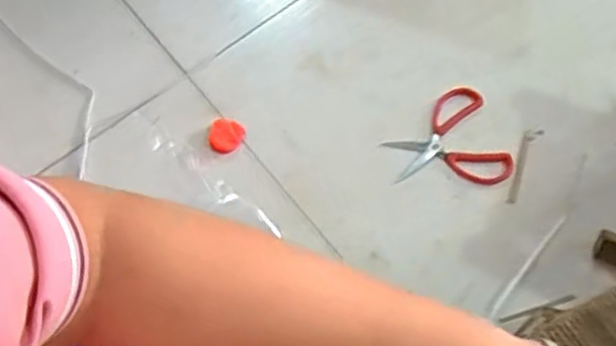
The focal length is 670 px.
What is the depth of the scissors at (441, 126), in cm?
91.3
